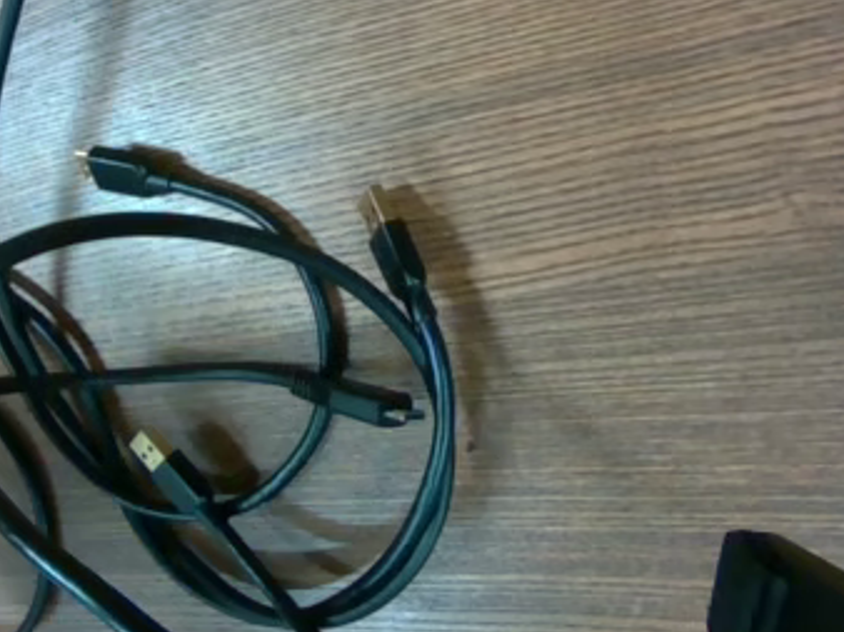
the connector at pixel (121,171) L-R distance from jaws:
7.2 centimetres to the left.
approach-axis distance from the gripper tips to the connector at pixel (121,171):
17.4 centimetres.
